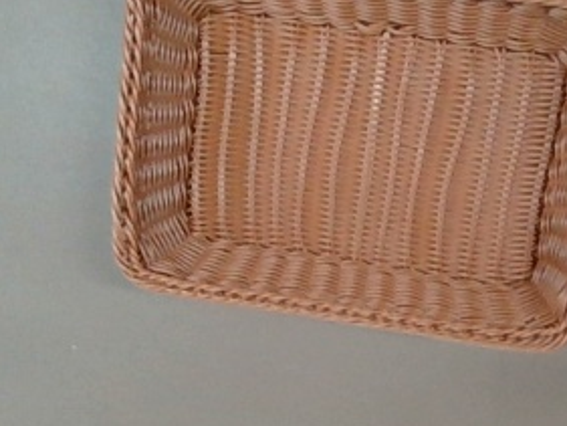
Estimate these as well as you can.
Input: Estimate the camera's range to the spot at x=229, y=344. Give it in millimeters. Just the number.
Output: 636
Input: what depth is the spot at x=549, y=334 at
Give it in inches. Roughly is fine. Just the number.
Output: 21
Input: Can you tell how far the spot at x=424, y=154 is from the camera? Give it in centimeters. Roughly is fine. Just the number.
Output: 59
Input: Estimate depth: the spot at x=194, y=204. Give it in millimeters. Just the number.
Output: 628
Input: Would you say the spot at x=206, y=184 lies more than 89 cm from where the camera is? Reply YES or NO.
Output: NO
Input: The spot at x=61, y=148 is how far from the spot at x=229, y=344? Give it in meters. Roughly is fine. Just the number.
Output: 0.20
